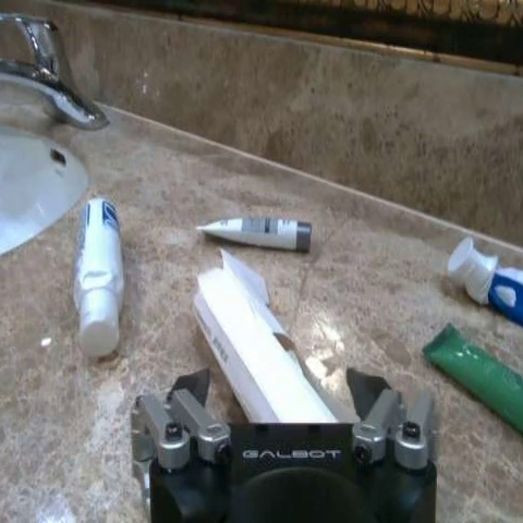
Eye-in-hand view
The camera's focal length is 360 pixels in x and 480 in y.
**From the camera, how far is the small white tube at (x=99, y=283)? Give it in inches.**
11

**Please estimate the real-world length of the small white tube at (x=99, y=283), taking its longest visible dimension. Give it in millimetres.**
128

